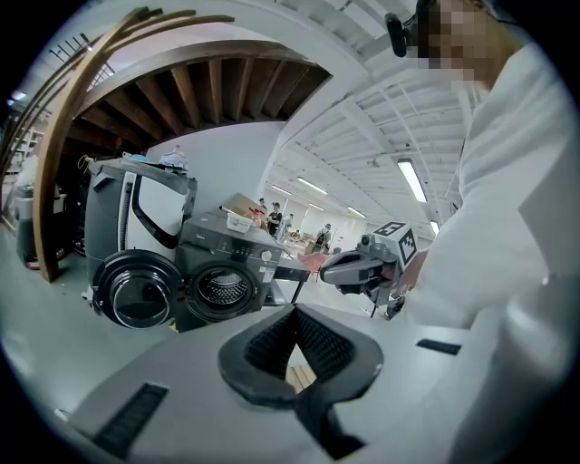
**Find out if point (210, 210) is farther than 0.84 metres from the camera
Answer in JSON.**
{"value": true}

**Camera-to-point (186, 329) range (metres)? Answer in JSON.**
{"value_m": 0.7}

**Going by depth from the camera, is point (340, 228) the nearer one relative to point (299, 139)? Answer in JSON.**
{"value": false}

